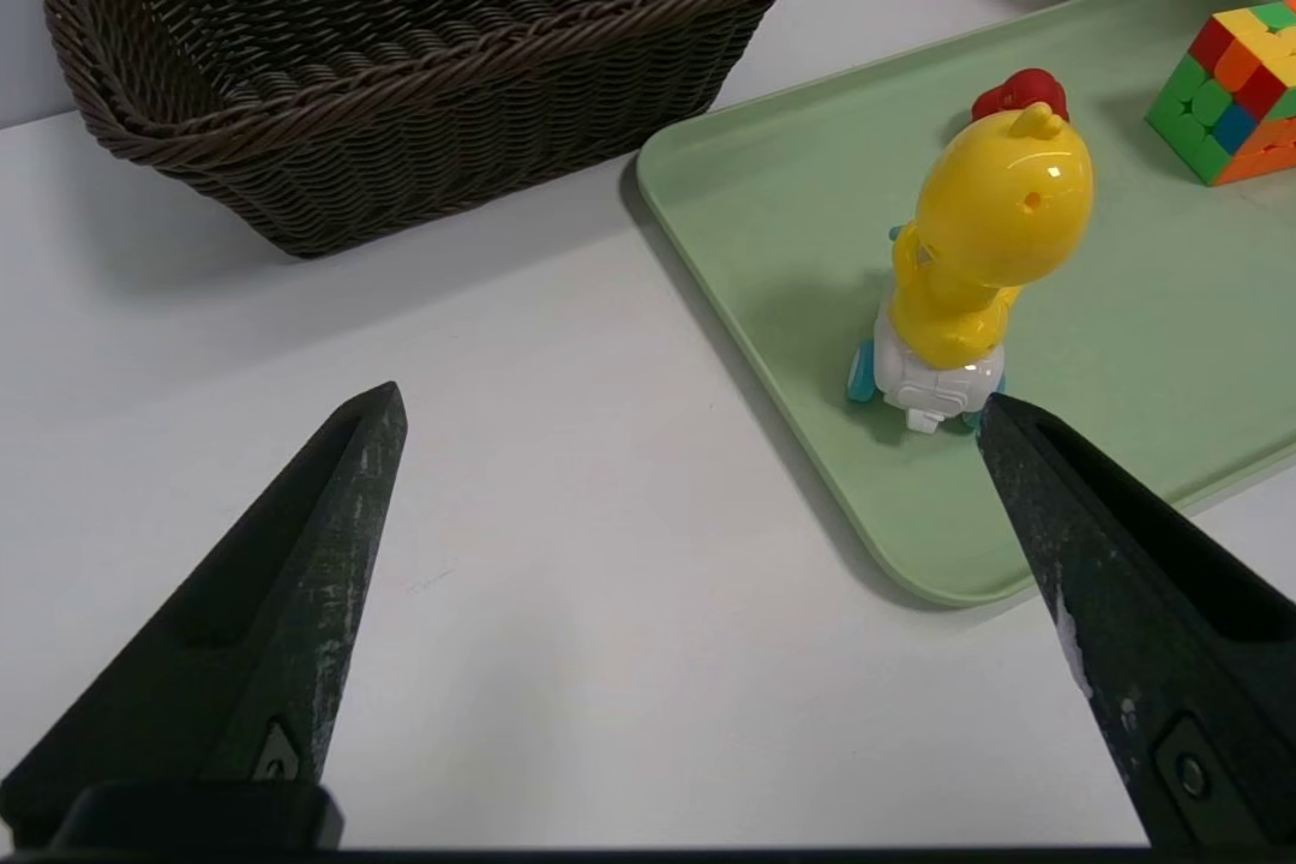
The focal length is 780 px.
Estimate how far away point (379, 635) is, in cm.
27.4
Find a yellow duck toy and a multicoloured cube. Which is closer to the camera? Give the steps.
Yellow duck toy: pixel (991, 235), depth ≈ 23.2 cm
Multicoloured cube: pixel (1279, 73), depth ≈ 33.0 cm
Comparison: 23.2 < 33.0
Closer to the camera: yellow duck toy
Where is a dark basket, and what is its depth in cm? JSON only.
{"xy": [351, 115], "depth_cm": 27.2}
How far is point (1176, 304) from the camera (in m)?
0.339
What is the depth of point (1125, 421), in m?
0.310
